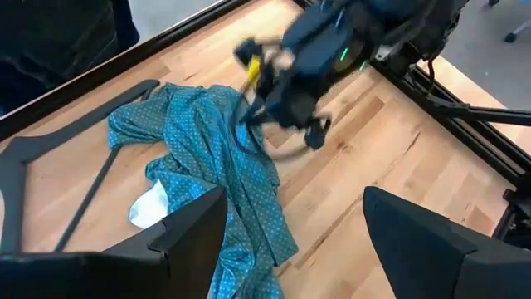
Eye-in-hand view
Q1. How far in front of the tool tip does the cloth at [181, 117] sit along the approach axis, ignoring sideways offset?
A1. 0.362 m.

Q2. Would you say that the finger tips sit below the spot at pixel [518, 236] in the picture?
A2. No.

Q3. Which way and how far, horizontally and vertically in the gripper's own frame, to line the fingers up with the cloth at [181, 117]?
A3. Left: 0.161 m / down: 0.048 m.

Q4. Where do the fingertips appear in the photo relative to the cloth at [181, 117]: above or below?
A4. Below.

